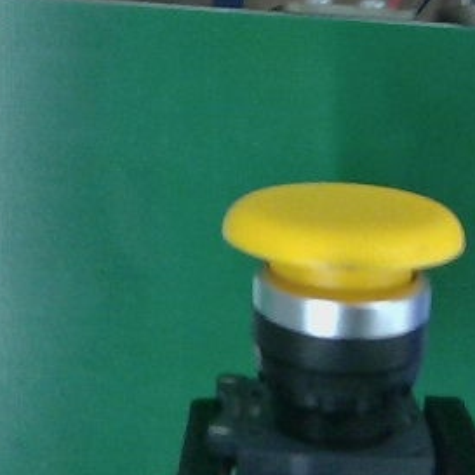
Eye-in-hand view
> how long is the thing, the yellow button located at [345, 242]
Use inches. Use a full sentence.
In the real world, the longest dimension of the yellow button located at [345, 242] is about 1.6 in.
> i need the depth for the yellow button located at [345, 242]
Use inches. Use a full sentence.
The yellow button located at [345, 242] appears at a camera distance of 5.3 in.
